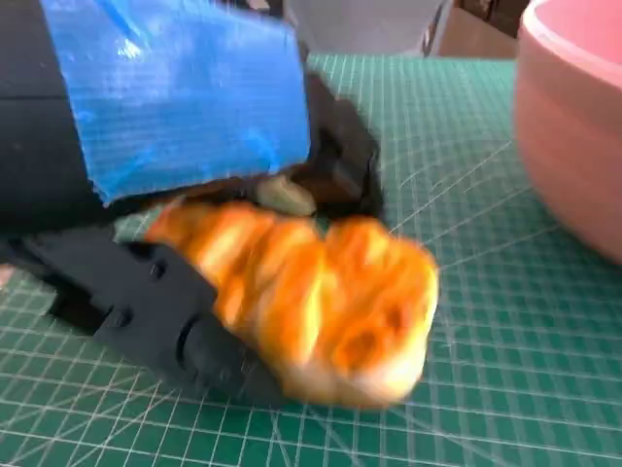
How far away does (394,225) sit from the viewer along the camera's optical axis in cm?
21.0

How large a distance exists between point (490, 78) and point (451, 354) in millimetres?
299

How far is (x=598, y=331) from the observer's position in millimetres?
162

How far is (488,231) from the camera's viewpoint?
207 mm

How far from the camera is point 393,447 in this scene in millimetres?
130

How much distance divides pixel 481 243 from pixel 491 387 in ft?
0.26

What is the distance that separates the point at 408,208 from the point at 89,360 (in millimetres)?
174

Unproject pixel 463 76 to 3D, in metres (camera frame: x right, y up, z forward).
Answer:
(0.144, 0.150, 0.355)

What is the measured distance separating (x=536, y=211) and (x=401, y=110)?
0.449 feet

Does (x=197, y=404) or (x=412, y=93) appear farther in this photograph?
(x=412, y=93)

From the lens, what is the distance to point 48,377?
0.486 feet

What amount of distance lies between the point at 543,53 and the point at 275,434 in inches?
6.95

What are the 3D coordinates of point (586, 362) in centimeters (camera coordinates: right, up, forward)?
(11.1, -5.1, 15.2)

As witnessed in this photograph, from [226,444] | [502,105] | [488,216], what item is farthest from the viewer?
[502,105]

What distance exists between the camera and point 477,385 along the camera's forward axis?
145 mm

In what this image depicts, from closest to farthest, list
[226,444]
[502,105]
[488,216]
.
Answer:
[226,444]
[488,216]
[502,105]

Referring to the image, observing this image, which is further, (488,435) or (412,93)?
(412,93)

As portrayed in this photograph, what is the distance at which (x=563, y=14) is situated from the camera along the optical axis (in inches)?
8.14

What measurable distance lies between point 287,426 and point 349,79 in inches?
12.09

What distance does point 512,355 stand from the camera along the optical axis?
15.4 centimetres

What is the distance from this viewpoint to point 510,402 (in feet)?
0.46

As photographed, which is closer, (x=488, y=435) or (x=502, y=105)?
(x=488, y=435)

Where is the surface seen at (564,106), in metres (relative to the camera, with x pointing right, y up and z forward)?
(0.097, 0.049, 0.143)
